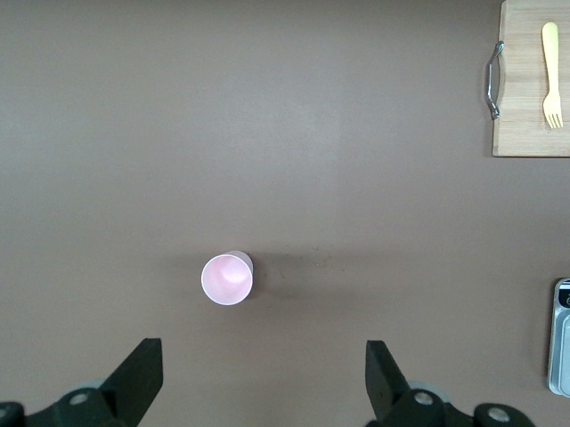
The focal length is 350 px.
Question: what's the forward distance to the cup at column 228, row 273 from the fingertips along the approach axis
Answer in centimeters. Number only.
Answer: 41.5

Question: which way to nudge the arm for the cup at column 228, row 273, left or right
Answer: left

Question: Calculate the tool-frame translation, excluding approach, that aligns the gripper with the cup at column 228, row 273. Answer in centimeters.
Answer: left: 9.1 / down: 7.0

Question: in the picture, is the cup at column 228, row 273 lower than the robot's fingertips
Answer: no

